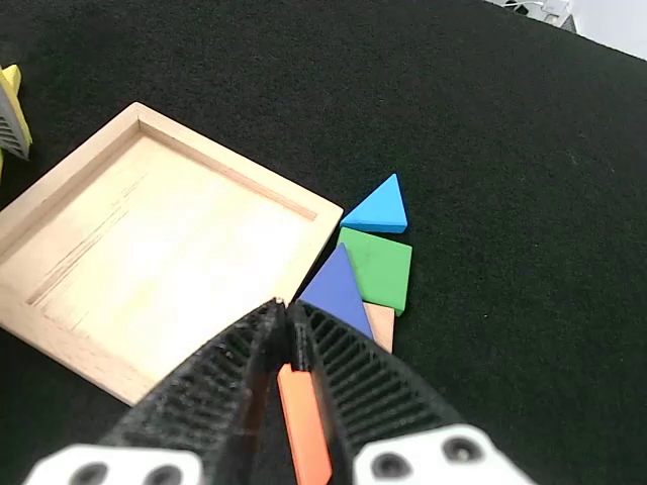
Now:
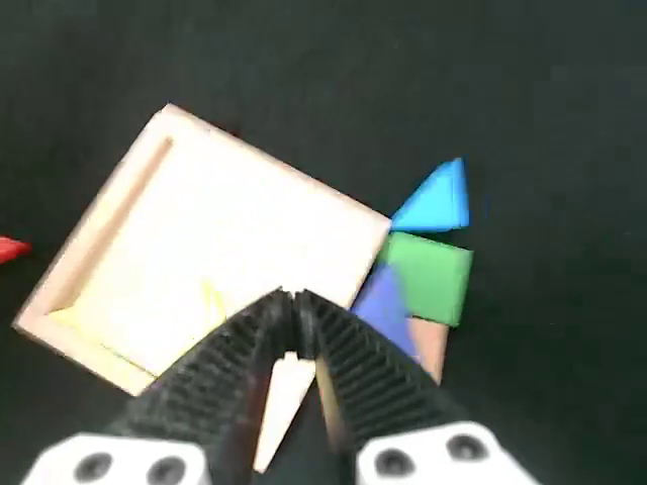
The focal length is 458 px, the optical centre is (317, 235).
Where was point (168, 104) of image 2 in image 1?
[135, 103]
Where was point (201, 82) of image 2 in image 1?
[167, 91]
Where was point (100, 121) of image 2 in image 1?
[60, 113]
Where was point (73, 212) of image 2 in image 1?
[14, 189]
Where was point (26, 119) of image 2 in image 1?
out of view
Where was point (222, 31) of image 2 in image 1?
[191, 57]
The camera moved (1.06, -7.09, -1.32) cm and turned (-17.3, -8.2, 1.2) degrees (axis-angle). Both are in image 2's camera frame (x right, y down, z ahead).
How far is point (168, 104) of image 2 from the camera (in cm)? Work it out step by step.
Same point in image 1: (135, 103)
Lens distortion: small
With the camera's turn undone = (135, 103) rotated by (17.3, 8.2, -1.2) degrees = (183, -51)
Disparity in y = -51 - 104 = -155 px
Pixels from centre = -51 - 235 = -286 px
Depth = (focal length * move down - pixels from centre * move ahead) / disparity = (458 * (-7.09) - (-286) * (-1.32)) / (-155) = (-3247.22 - 377.52) / (-155) = -3624.74 / (-155) = 23.4 cm
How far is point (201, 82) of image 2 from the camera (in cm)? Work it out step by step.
Same point in image 1: (167, 91)
Lens distortion: small
With the camera's turn undone = (167, 91) rotated by (17.3, 8.2, -1.2) degrees = (215, -70)
Disparity in y = -70 - 82 = -152 px
Pixels from centre = -70 - 235 = -305 px
Depth = (focal length * move down - pixels from centre * move ahead) / disparity = (458 * (-7.09) - (-305) * (-1.32)) / (-152) = (-3247.22 - 402.6) / (-152) = -3649.82 / (-152) = 24.0 cm
